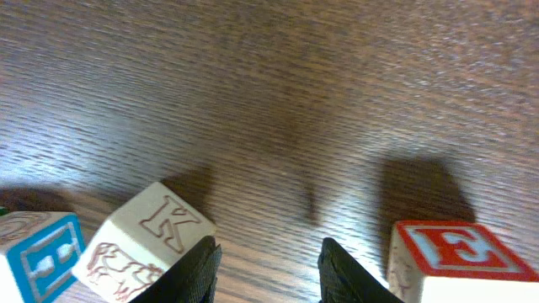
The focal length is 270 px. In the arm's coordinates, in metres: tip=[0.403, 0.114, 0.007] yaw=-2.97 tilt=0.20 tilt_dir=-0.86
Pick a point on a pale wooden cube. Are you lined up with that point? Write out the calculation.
Pale wooden cube: pixel (150, 231)
Where the gripper would land: (271, 226)
Error right in the picture ≈ -0.041 m
Error up in the picture ≈ 0.006 m
Picture right, in the arm's axes = (cos(yaw), sin(yaw)) = (cos(-2.97), sin(-2.97)) = (-0.985, -0.171)
Picture up, in the arm's axes = (-sin(yaw), cos(yaw)) = (0.171, -0.985)
Move = error right · picture right + error up · picture up = -0.041 · (-0.985, -0.171) + 0.006 · (0.171, -0.985) = (0.041, 0.001) m
Goal = tip + move = (0.403, 0.114) + (0.041, 0.001) = (0.444, 0.115) m
Length of the move = √(0.041² + 0.001²) = 0.041 m
Lined up (within 0.02 m)? 0.041 ≥ 0.02, so no
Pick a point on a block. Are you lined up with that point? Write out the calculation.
Block: pixel (453, 265)
Where the gripper would land: (271, 226)
Error right in the picture ≈ 0.056 m
Error up in the picture ≈ 0.007 m, after correcting for the viewing angle (in raw pixels, the point is below the landing spot)
Picture right, in the arm's axes = (cos(yaw), sin(yaw)) = (cos(-2.97), sin(-2.97)) = (-0.985, -0.171)
Picture up, in the arm's axes = (-sin(yaw), cos(yaw)) = (0.171, -0.985)
Move = error right · picture right + error up · picture up = 0.056 · (-0.985, -0.171) + 0.007 · (0.171, -0.985) = (-0.054, -0.016) m
Goal = tip + move = (0.403, 0.114) + (-0.054, -0.016) = (0.349, 0.098) m
Length of the move = √((-0.054)² + (-0.016)²) = 0.056 m
Lined up (within 0.02 m)? 0.056 ≥ 0.02, so no
